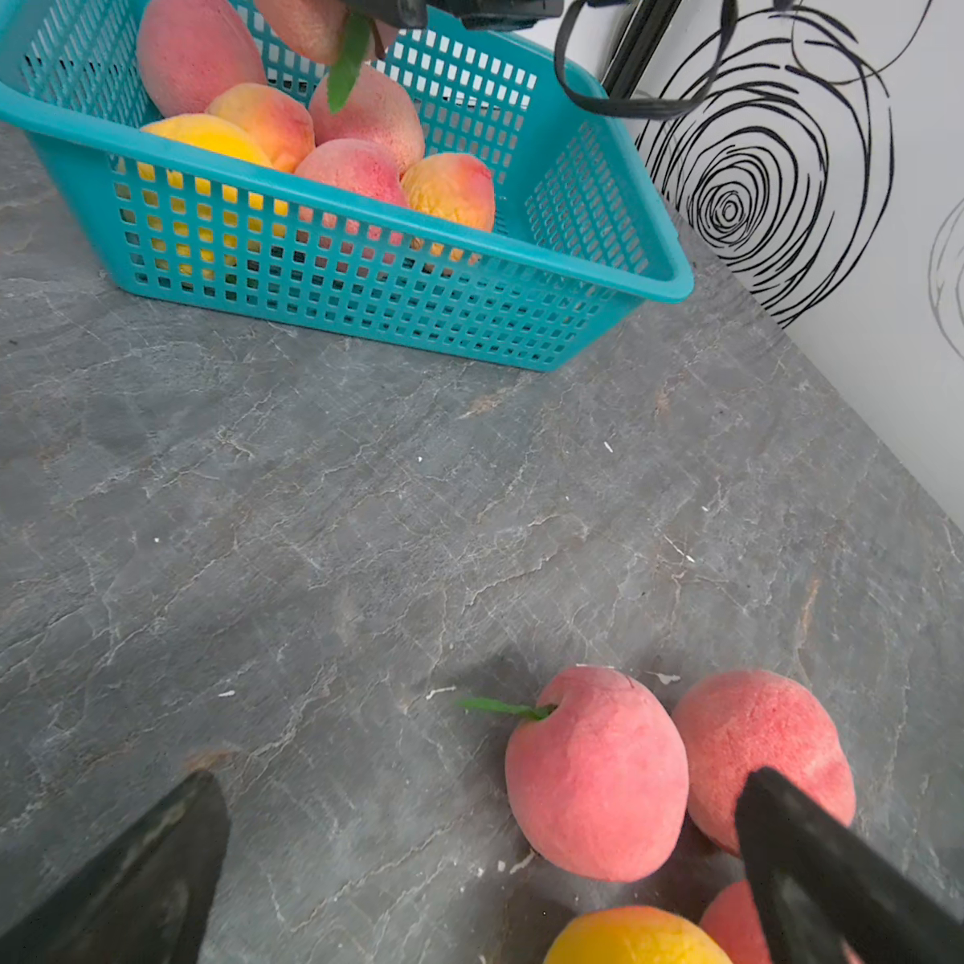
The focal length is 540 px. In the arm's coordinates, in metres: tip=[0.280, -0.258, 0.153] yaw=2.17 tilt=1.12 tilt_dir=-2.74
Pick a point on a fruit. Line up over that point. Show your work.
Fruit: at (594, 765)
Where the gripper would land: (333, 847)
Offset right in the image ~ 0.079 m
Offset up in the image ~ 0.022 m
Image right, in the arm's axes = (cos(yaw), sin(yaw)) = (cos(2.17), sin(2.17)) = (-0.564, 0.826)
Image up, in the arm's axes = (-sin(yaw), cos(yaw)) = (-0.826, -0.564)
Move = offset right * image right + offset up * image up = 0.079 * (-0.564, 0.826) + 0.022 * (-0.826, -0.564) = (-0.063, 0.053) m
New position = tip + move = (0.280, -0.258) + (-0.063, 0.053) = (0.217, -0.205) m
Distance to move = sqrt((-0.063)**2 + 0.053**2) = 0.082 m
Already lined up (within 0.02 m)? 0.082 >= 0.02, so no
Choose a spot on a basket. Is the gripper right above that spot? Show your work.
Basket: at (208, 232)
Where the gripper would land: (333, 847)
Offset right in the image ~ -0.106 m
Offset up in the image ~ 0.233 m
Image right, in the arm's axes = (cos(yaw), sin(yaw)) = (cos(2.17), sin(2.17)) = (-0.564, 0.826)
Image up, in the arm's axes = (-sin(yaw), cos(yaw)) = (-0.826, -0.564)
Move = offset right * image right + offset up * image up = -0.106 * (-0.564, 0.826) + 0.233 * (-0.826, -0.564) = (-0.133, -0.219) m
New position = tip + move = (0.280, -0.258) + (-0.133, -0.219) = (0.147, -0.477) m
Distance to move = sqrt((-0.133)**2 + (-0.219)**2) = 0.256 m
Lined up (within 0.02 m)? 0.256 >= 0.02, so no
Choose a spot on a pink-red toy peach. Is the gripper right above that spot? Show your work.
Pink-red toy peach: at (198, 55)
Where the gripper would land: (333, 847)
Offset right in the image ~ -0.149 m
Offset up in the image ~ 0.374 m
Image right, in the arm's axes = (cos(yaw), sin(yaw)) = (cos(2.17), sin(2.17)) = (-0.564, 0.826)
Image up, in the arm's axes = (-sin(yaw), cos(yaw)) = (-0.826, -0.564)
Move = offset right * image right + offset up * image up = -0.149 * (-0.564, 0.826) + 0.374 * (-0.826, -0.564) = (-0.225, -0.334) m
New position = tip + move = (0.280, -0.258) + (-0.225, -0.334) = (0.055, -0.592) m
Distance to move = sqrt((-0.225)**2 + (-0.334)**2) = 0.403 m
Lined up (within 0.02 m)? 0.403 >= 0.02, so no
